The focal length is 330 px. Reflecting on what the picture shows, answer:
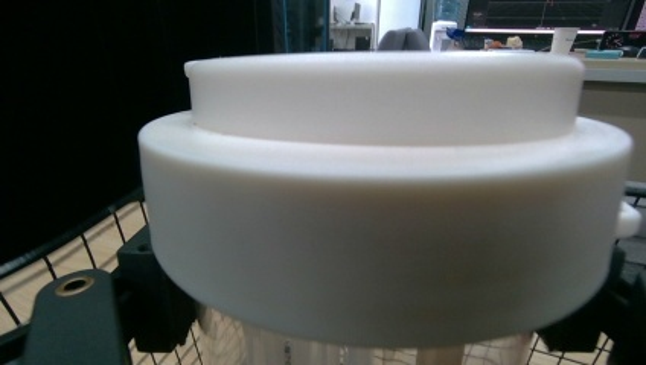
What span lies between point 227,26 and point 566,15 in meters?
1.39

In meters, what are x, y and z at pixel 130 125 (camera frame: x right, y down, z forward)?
(-0.682, -0.202, 1.169)

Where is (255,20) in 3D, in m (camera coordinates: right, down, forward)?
(-0.223, -0.539, 1.098)

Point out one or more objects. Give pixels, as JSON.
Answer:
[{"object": "white lid", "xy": [386, 183]}]

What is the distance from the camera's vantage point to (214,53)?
118.7 cm

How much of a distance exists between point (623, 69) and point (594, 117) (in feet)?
0.56

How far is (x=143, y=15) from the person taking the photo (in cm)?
112.4

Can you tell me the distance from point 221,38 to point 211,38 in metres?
0.04

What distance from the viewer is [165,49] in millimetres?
1167

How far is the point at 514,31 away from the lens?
143.3cm

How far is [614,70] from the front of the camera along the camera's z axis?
1079 mm

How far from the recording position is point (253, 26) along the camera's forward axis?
3.633ft

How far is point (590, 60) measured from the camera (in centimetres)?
113.8

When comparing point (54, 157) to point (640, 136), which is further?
point (640, 136)

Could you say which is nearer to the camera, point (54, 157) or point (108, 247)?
point (108, 247)

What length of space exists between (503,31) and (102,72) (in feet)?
5.17

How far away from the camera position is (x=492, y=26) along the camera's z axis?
4.837 ft
